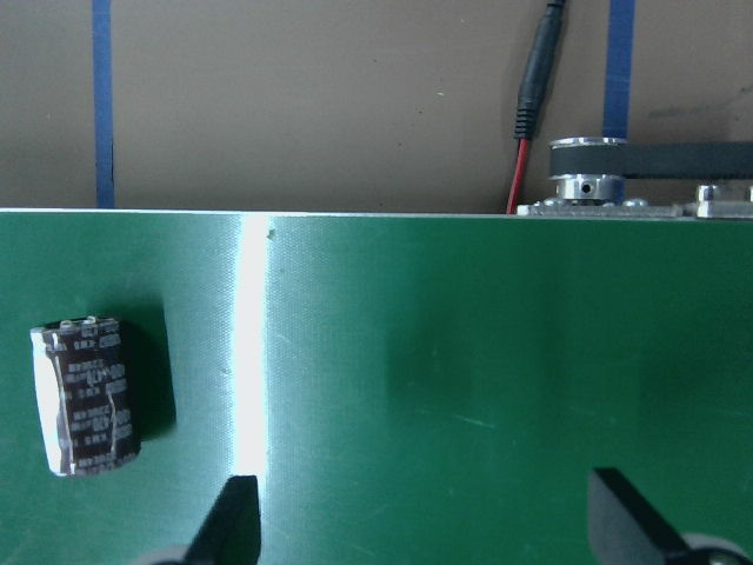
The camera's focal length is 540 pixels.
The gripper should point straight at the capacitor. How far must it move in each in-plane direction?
11.6 cm left and 0.1 cm up, then it's aligned.
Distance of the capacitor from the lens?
Roughly 19.4 cm.
